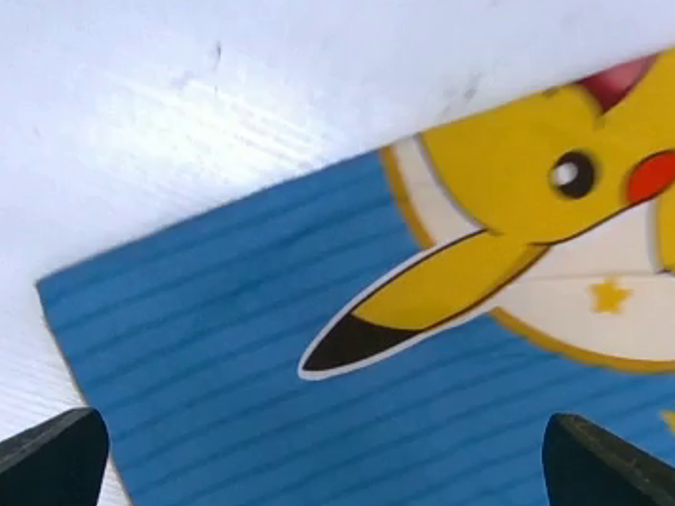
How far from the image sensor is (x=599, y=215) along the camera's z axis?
0.966 feet

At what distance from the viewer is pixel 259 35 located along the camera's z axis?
0.28 meters

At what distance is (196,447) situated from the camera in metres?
0.28

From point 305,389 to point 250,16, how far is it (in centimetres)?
14.1

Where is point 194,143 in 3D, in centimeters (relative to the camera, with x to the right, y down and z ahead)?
(-5.3, -4.0, 28.4)

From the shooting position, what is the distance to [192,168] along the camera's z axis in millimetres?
284

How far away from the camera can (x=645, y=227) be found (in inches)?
11.65

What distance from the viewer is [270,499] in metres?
0.29

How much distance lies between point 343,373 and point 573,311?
0.313ft

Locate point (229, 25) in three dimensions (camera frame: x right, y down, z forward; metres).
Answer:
(-0.040, -0.083, 0.284)

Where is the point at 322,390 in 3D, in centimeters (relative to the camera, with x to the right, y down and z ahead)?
(-0.6, 5.4, 28.7)

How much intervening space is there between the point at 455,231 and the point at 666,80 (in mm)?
101

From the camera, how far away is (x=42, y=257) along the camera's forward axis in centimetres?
28.1

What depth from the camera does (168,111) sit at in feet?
0.93

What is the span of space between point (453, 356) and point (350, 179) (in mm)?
80

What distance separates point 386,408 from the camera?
0.29 meters

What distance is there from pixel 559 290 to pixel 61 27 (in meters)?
0.21

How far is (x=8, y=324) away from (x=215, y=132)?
0.350 ft
